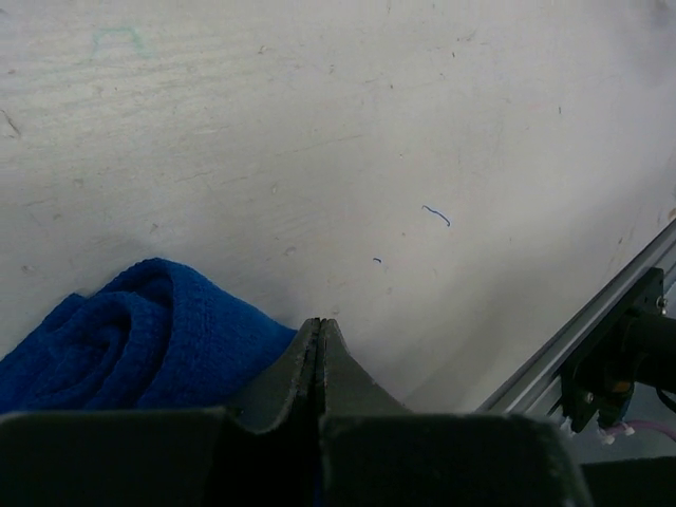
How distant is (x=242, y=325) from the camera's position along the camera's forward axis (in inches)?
4.62

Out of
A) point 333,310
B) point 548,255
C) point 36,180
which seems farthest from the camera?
point 548,255

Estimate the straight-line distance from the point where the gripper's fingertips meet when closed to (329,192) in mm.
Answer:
54

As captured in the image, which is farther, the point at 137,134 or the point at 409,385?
the point at 409,385

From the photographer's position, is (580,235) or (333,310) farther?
(580,235)

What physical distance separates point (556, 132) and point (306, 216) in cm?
20.2

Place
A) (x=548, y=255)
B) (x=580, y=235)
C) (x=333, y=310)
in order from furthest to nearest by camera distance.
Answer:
1. (x=580, y=235)
2. (x=548, y=255)
3. (x=333, y=310)

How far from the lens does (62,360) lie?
108mm

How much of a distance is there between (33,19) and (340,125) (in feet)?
0.326

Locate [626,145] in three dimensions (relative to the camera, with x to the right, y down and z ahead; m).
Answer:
(0.241, -0.096, 0.348)

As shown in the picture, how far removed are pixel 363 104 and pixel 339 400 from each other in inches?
5.15

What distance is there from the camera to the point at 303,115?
0.155 m

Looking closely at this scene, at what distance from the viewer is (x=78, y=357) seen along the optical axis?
0.109 meters

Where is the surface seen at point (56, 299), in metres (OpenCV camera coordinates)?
(-0.082, 0.012, 0.115)

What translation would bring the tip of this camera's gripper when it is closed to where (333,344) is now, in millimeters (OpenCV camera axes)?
(5, 0, -34)

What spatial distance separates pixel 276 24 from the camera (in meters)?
0.143

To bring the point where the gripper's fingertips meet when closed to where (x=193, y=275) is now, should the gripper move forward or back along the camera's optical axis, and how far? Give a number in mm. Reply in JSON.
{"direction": "back", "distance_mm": 25}

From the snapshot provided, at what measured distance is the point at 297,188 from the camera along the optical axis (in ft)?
0.518

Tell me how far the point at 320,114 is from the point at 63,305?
0.353 ft

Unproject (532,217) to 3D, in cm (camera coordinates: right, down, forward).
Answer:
(12.3, -2.6, 26.8)

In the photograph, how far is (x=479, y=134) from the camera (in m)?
0.222

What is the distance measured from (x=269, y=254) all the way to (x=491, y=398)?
0.195m

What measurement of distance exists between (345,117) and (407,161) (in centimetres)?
4.0

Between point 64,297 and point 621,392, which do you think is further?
point 621,392

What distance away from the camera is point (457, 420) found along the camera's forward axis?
3.3 cm

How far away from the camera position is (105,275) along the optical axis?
12.2 centimetres

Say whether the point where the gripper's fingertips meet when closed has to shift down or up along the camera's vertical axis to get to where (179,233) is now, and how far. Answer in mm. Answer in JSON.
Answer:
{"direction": "up", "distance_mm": 32}
